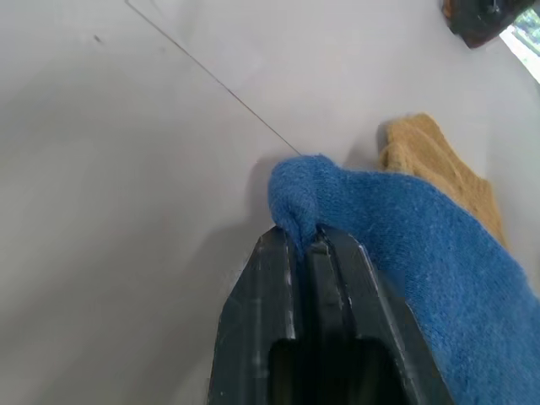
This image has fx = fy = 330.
Question: If I drew a straight line from pixel (174,51) to the sock seen at (396,229), how long would it be (centimeters)?
Answer: about 10.7 cm

Question: Who's closer to the camera, the sock seen at (396,229) or pixel (284,303)?
Answer: pixel (284,303)

Question: Which one is deeper in the image, pixel (165,299) or pixel (174,51)?
Answer: pixel (174,51)

Question: Which is closest to the camera between pixel (319,309) and pixel (203,146)?
Answer: pixel (319,309)

Question: I want to know how far pixel (479,227) is from the camera. Give it in centimeters.
Answer: about 12.7 cm

Question: From pixel (284,303), how far is pixel (507,300) (centimeters)?
Answer: about 9.8 cm

